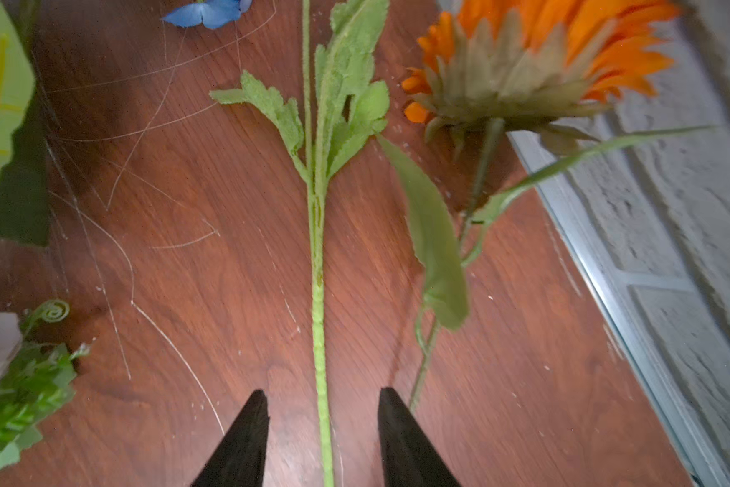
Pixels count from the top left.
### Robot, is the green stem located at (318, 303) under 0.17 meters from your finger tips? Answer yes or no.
yes

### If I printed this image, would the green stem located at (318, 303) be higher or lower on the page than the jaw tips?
higher

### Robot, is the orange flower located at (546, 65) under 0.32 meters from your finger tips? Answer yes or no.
yes

